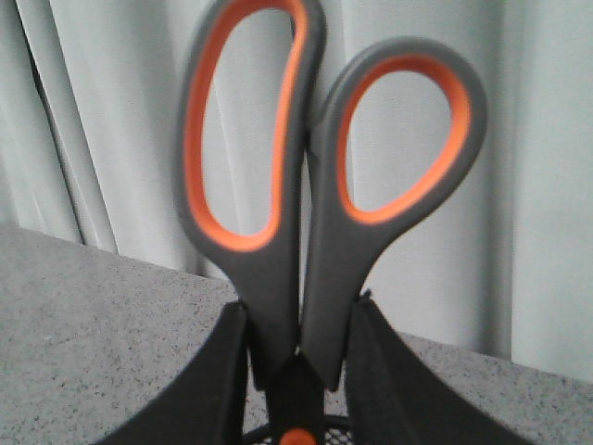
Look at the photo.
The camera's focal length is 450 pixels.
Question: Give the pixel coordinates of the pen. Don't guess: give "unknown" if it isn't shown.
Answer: unknown

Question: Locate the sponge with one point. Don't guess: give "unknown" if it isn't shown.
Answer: unknown

Question: Is the scissors at pixel x=306, y=185 less than 20 centimetres away from where the picture was taken? Answer yes or no. Don't guess: give "unknown" if it isn't shown.
Answer: Yes

